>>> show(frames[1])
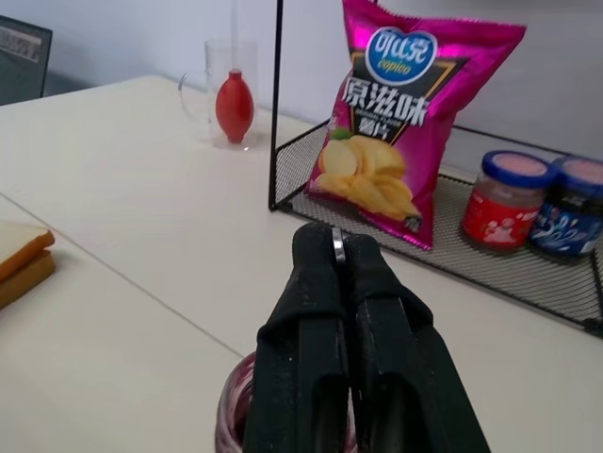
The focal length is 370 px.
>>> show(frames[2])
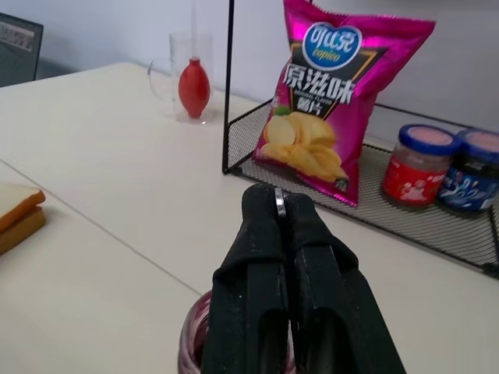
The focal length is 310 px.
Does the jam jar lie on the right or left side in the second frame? right
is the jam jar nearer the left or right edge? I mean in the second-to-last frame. right
